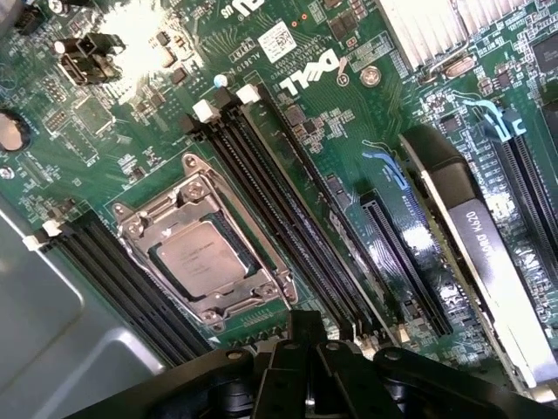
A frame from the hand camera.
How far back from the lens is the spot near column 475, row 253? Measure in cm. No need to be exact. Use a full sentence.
Along the camera's viewing axis, the spot near column 475, row 253 is 9 cm out.
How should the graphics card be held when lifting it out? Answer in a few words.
By its edges, after releasing the latch
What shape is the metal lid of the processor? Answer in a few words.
Roughly square
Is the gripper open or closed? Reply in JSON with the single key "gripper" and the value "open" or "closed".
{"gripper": "closed"}
